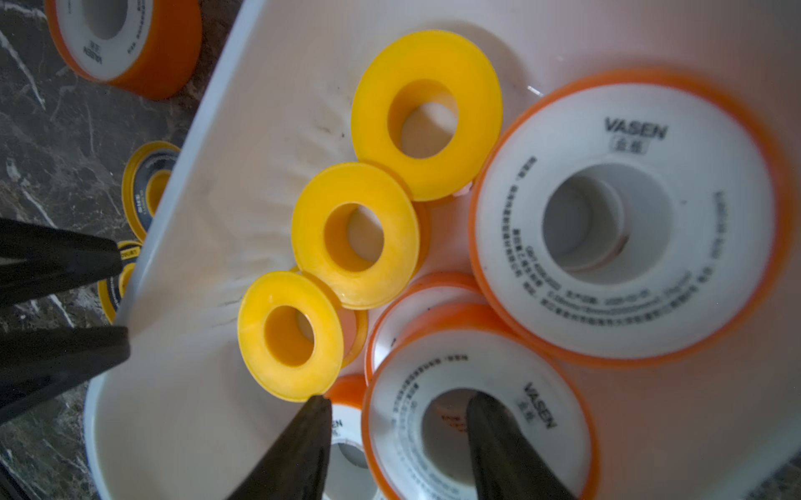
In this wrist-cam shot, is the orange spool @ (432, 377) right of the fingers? Yes.
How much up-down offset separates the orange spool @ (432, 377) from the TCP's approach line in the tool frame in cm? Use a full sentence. Measured in the wrist cam image, the orange spool @ (432, 377)'s vertical distance from the end effector's aim line is 1.2 cm up.
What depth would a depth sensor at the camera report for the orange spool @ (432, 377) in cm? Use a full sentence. The z-distance from the camera to the orange spool @ (432, 377) is 9.2 cm.
